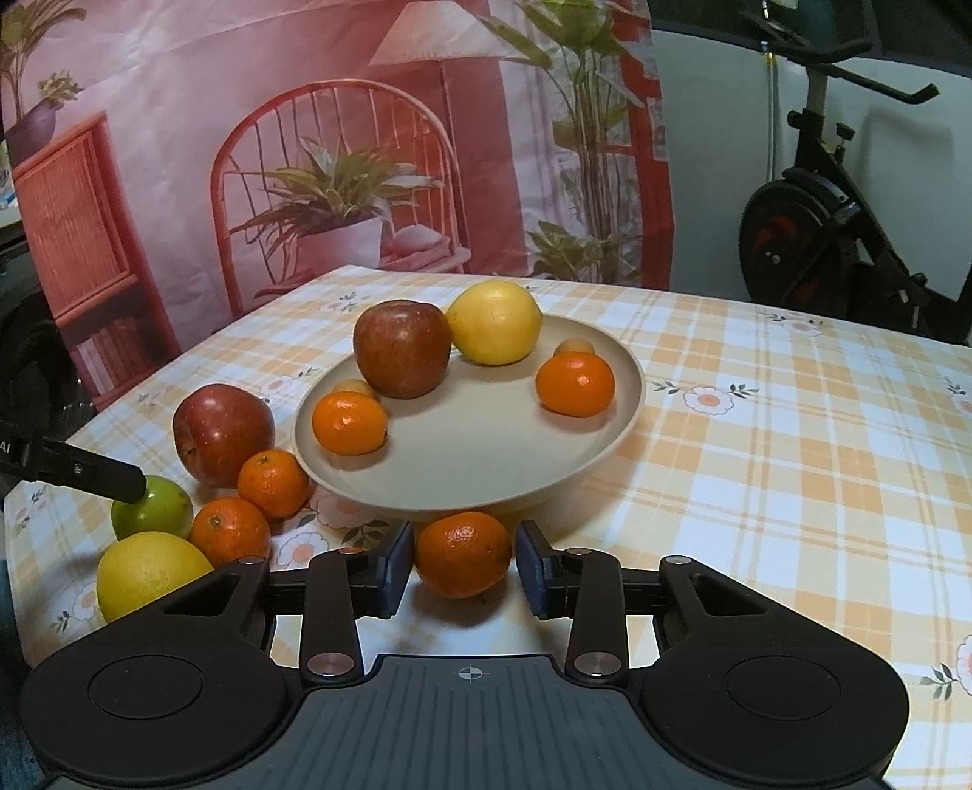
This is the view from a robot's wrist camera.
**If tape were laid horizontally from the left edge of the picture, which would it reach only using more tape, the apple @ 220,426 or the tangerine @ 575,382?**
The tangerine

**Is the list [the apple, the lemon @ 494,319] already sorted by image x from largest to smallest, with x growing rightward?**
No

